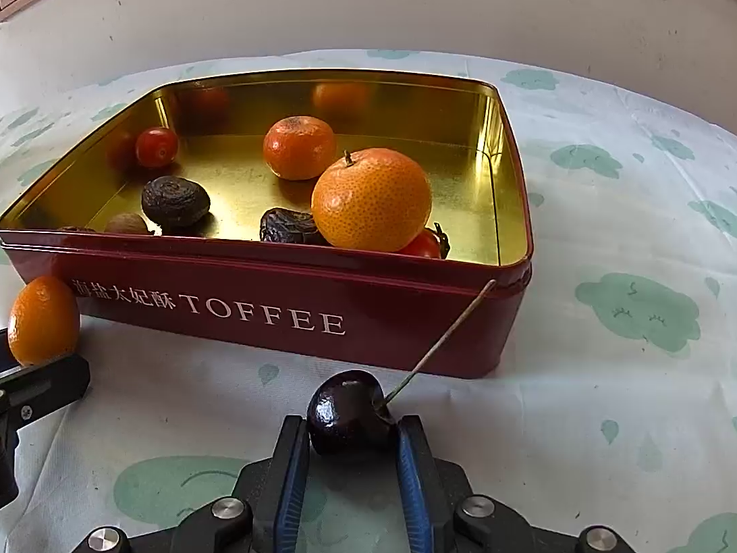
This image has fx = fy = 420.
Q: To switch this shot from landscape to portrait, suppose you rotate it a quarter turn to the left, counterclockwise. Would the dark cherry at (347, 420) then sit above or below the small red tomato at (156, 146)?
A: above
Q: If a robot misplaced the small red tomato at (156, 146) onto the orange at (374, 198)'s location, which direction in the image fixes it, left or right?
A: left
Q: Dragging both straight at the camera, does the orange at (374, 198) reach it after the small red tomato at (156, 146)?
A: no
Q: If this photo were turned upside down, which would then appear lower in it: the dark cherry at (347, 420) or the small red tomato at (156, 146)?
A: the small red tomato
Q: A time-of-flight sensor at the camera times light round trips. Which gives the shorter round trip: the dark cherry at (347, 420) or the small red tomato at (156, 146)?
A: the dark cherry
